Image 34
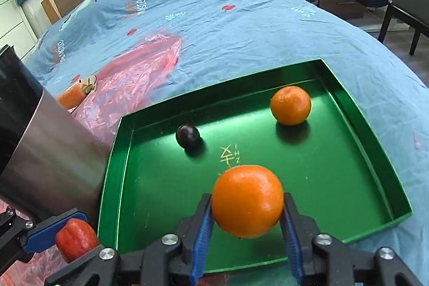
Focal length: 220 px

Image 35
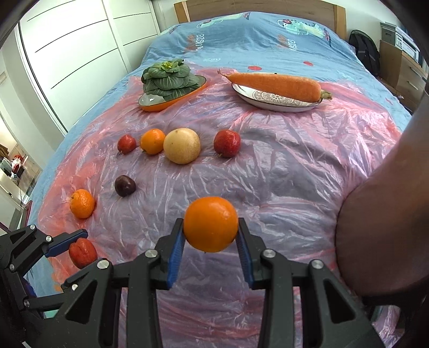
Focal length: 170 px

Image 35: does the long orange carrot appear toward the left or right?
right
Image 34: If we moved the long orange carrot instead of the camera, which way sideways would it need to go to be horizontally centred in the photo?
right
